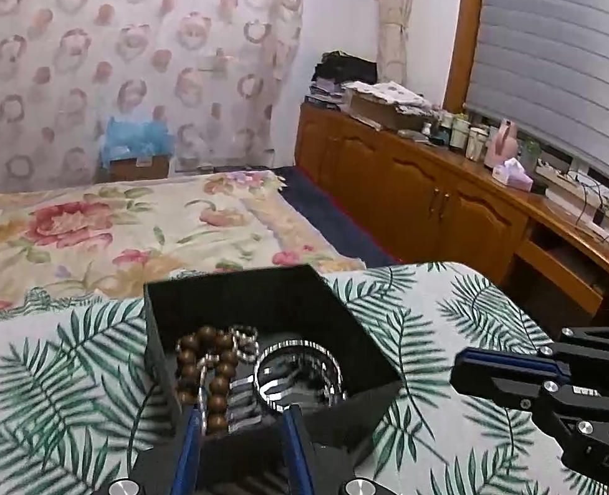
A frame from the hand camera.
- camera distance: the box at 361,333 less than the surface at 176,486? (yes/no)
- no
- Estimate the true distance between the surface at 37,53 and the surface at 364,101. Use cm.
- ~162.8cm
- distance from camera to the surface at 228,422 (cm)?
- ~21.6cm
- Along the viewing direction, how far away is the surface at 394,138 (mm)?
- ~1707mm
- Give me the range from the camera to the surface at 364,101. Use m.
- ~1.834m
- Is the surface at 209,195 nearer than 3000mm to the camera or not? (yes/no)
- yes
